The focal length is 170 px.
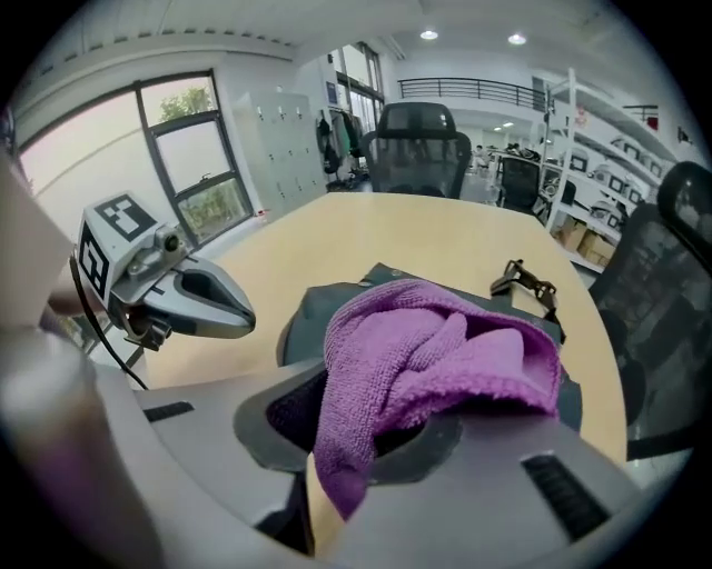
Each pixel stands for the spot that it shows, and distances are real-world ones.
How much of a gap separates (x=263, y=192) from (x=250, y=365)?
2.18 meters

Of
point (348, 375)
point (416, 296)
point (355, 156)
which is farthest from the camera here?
point (355, 156)

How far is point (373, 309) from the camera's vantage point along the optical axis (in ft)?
0.31

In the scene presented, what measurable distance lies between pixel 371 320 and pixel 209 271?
0.19 m

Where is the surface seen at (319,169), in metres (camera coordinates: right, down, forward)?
(-0.487, -1.610, 2.149)

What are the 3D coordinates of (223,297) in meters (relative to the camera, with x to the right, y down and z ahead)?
(-0.140, 0.018, 0.153)

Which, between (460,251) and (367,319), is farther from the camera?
(460,251)

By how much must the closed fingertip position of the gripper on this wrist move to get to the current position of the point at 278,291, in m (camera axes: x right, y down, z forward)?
(-0.137, -0.032, 0.201)

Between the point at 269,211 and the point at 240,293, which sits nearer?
the point at 240,293

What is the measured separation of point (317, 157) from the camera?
2.04 metres

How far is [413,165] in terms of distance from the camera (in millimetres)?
677

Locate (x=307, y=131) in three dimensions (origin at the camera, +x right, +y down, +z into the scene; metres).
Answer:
(-0.606, -1.969, 1.745)

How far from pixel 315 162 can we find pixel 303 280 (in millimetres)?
2422

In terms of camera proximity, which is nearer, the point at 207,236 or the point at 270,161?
the point at 270,161

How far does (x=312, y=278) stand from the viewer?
325 mm

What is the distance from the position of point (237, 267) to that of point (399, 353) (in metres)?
0.48

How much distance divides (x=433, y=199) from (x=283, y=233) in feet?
1.95

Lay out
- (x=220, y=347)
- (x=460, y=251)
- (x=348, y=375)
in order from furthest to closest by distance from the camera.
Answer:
1. (x=460, y=251)
2. (x=220, y=347)
3. (x=348, y=375)

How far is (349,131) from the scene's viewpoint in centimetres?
233.1

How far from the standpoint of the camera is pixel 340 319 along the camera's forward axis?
95mm

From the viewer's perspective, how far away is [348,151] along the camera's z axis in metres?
2.54

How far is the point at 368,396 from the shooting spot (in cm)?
6.3

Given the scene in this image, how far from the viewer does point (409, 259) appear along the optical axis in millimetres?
332

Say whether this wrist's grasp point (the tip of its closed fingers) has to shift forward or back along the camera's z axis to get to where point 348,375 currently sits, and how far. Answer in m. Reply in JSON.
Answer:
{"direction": "back", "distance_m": 0.038}

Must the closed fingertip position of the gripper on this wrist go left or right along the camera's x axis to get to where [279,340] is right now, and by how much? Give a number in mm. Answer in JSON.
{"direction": "left", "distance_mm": 100}

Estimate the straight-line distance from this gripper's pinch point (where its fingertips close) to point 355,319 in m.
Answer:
0.04

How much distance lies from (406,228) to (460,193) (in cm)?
53.3
